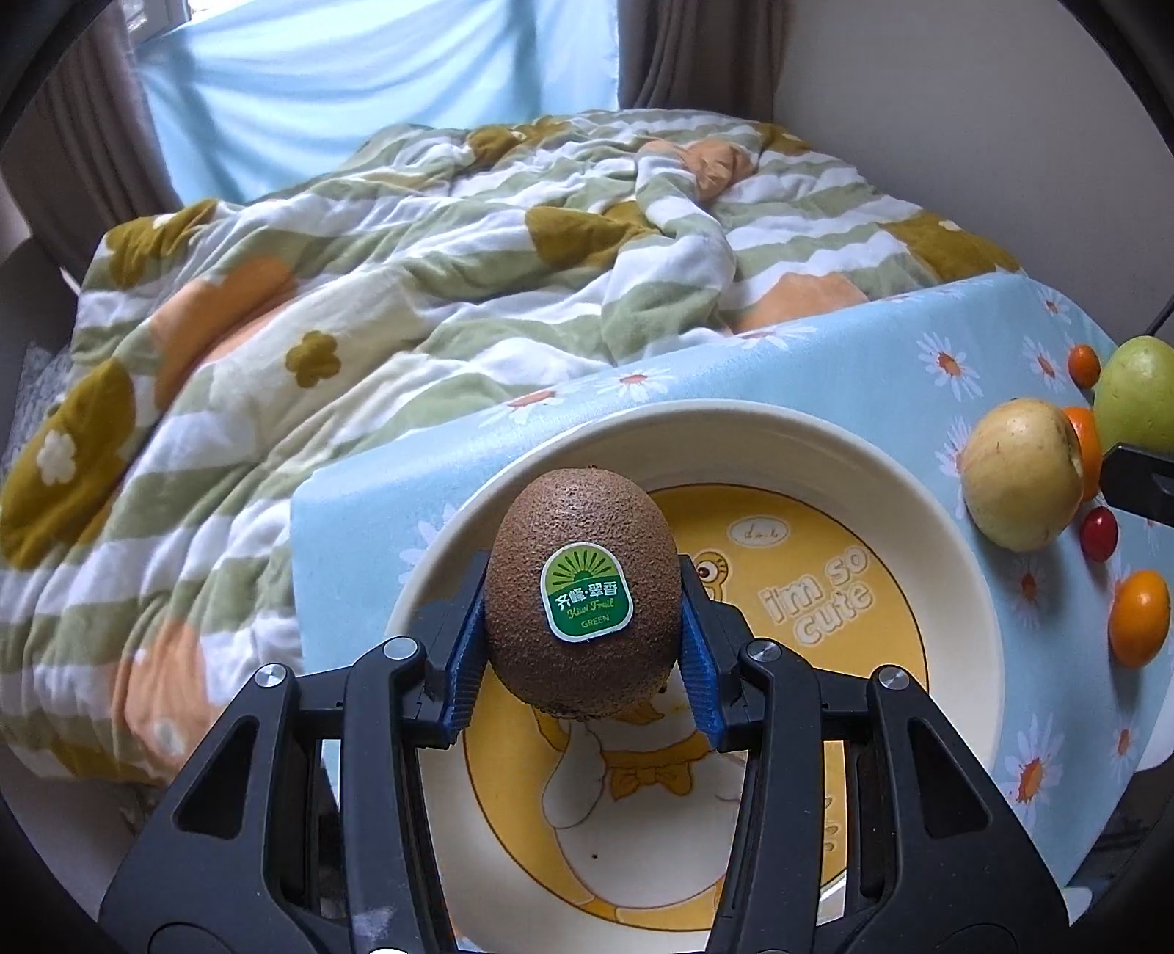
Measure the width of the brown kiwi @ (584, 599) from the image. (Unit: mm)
43 mm
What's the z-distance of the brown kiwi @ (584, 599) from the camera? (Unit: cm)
Roughly 8.7 cm.
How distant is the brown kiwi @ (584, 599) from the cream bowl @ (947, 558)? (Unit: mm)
~130 mm
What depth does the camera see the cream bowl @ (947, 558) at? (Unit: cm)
Its depth is about 11.6 cm.
